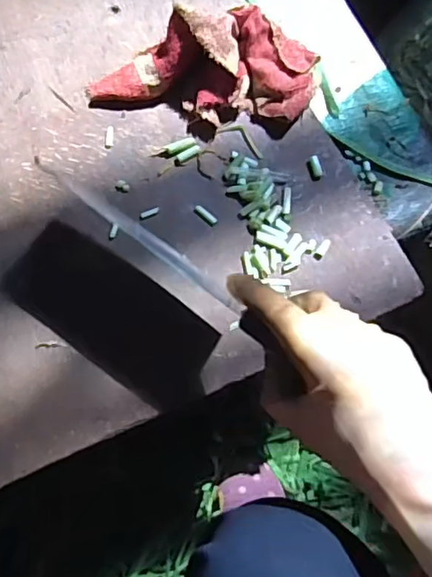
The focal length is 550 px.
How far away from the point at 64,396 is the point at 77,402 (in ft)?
0.04

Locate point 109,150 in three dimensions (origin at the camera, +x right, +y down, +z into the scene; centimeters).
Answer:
(-9.6, -12.4, 47.6)

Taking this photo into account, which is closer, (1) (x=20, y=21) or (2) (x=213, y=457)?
(1) (x=20, y=21)

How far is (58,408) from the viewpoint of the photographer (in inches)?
16.20

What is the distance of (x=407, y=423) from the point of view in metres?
0.33

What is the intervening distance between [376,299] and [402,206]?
102 millimetres

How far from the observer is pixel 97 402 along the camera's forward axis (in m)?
0.42

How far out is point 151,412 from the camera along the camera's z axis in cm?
41.9

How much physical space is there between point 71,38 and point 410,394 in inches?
16.92

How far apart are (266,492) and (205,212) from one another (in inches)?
16.58

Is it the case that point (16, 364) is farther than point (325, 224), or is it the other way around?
point (325, 224)

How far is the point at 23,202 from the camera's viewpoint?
0.45m

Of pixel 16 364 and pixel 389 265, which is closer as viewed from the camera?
pixel 16 364

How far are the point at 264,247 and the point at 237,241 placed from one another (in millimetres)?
22

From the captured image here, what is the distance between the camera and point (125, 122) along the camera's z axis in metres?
0.49

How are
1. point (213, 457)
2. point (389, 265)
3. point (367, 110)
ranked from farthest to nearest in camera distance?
point (213, 457), point (367, 110), point (389, 265)

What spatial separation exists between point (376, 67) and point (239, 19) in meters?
0.16

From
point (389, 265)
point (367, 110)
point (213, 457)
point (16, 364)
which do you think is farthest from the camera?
point (213, 457)

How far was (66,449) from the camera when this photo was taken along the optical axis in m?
0.41

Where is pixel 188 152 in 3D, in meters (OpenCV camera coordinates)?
(-0.025, -0.122, 0.481)

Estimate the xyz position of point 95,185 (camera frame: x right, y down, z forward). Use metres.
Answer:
(-0.105, -0.090, 0.463)

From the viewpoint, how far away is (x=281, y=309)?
1.114 ft

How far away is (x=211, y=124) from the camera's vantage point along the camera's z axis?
487 millimetres
